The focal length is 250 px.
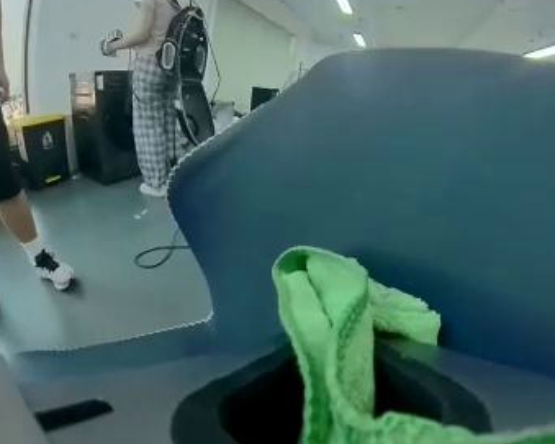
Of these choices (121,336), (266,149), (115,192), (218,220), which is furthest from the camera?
(115,192)

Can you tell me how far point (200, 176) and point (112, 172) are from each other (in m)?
1.95

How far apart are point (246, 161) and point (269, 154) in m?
0.03

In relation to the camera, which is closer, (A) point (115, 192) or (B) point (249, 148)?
(B) point (249, 148)

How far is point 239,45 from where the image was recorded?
3.75 metres

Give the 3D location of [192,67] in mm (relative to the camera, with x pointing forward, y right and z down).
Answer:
(1402, -568, -946)

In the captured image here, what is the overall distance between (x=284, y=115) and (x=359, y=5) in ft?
15.60

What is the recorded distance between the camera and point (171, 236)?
1.31m

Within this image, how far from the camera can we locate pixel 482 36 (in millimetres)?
2515

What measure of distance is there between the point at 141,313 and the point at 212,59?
3.67 m

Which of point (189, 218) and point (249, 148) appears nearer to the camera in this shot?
point (249, 148)

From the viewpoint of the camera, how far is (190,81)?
143.5 centimetres

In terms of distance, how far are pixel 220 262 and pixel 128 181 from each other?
2.00 m

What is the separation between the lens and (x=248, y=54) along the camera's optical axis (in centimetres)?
402.8

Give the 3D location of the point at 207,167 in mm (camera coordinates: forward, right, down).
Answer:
(263, -76, -57)

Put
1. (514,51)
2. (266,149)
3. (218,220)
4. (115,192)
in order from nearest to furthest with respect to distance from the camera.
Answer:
1. (266,149)
2. (218,220)
3. (115,192)
4. (514,51)

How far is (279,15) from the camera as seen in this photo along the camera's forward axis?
13.622ft

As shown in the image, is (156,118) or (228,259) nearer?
(228,259)

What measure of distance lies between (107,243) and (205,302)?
2.222ft

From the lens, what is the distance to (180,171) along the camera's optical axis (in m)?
0.28

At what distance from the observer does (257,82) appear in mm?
4619

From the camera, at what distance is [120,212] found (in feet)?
4.85

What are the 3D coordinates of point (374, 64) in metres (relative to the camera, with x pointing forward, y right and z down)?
(0.130, 0.057, -0.100)
